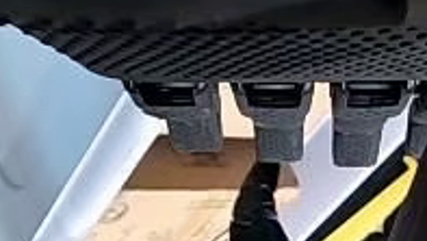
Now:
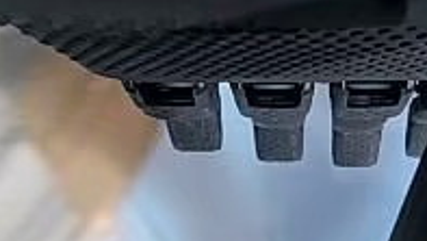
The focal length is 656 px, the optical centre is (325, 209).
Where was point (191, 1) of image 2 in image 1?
on the gripper
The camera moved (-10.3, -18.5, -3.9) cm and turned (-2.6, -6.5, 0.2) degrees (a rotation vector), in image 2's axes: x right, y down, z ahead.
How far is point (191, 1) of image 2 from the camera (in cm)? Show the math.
In image 1: it moves with the camera, so can't triangulate
Estimated depth ≈ 6.1 cm
